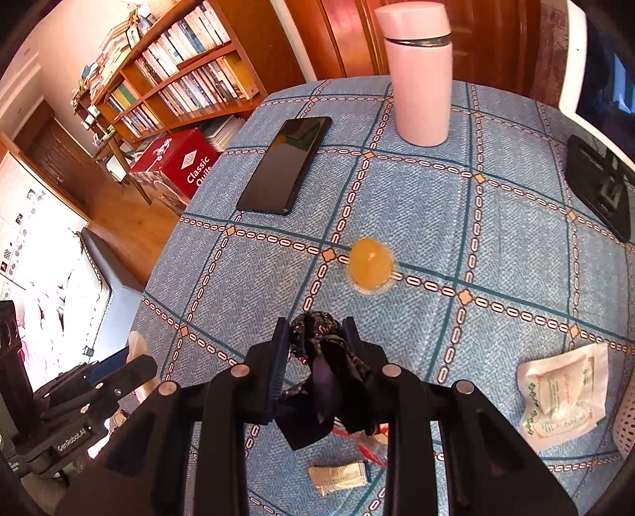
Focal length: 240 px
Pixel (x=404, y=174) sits 0.229 meters from the camera.
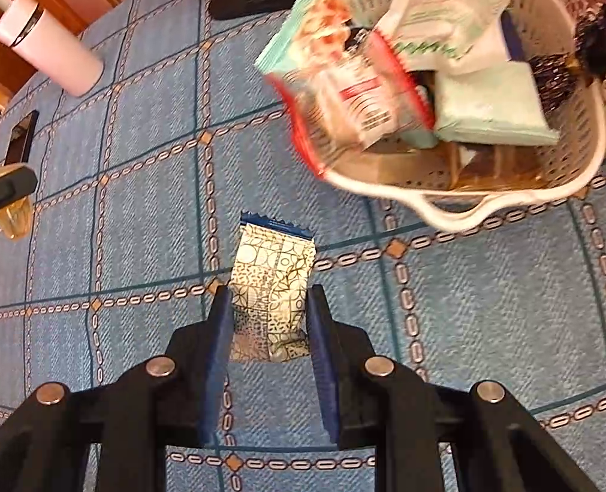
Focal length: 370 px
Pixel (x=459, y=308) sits 0.199 meters from the camera.
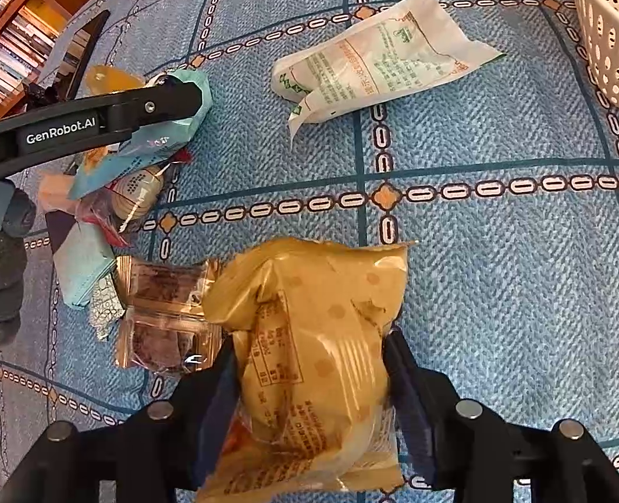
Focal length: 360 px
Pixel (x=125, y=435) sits 0.065 meters from the camera.
